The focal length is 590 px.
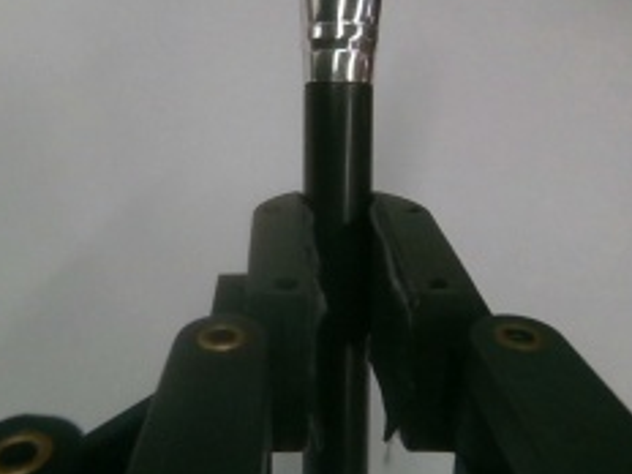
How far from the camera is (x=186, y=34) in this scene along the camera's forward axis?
0.22 m

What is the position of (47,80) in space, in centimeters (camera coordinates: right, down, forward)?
(-9.1, -5.3, 19.2)

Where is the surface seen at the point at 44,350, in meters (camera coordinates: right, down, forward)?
(-0.069, 0.029, 0.147)

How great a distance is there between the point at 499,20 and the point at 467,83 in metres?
0.05

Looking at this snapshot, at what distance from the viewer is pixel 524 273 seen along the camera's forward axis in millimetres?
195

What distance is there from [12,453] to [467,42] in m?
0.24

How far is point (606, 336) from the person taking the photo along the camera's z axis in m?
0.19

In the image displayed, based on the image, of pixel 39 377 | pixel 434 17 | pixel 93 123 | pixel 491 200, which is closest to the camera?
pixel 39 377

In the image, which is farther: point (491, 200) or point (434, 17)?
point (434, 17)

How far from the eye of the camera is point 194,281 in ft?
0.55

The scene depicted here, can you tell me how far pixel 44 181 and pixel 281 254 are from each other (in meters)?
0.12

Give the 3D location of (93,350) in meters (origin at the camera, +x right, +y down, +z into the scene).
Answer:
(-0.057, 0.029, 0.150)

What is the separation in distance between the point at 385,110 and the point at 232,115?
5.8cm

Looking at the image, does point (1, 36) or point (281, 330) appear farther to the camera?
point (1, 36)

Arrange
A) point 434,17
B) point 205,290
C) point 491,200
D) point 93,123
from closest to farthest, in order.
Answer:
point 205,290
point 93,123
point 491,200
point 434,17

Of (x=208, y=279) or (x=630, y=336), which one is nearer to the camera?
(x=208, y=279)

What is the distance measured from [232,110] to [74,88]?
0.176 ft

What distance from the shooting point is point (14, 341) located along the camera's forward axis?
0.15 metres

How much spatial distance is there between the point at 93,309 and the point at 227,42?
0.385 feet

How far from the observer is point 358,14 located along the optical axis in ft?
0.28

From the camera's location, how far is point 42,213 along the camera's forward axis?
0.17m

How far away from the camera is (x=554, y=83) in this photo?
0.829 ft

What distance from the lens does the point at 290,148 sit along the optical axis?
0.657 feet
